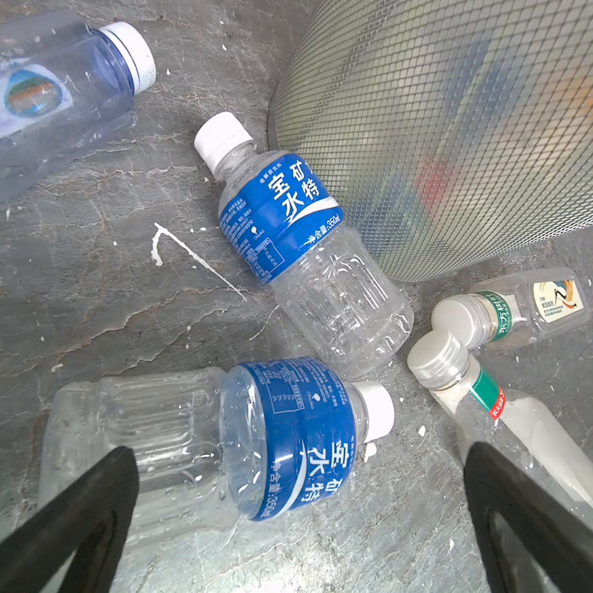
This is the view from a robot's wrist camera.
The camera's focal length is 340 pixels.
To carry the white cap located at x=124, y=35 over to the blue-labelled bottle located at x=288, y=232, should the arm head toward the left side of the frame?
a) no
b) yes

a)

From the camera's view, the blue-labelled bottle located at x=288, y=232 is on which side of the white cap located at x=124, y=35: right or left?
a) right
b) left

a)

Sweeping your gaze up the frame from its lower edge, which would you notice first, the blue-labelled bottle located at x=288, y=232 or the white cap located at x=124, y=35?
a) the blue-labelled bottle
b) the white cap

a)

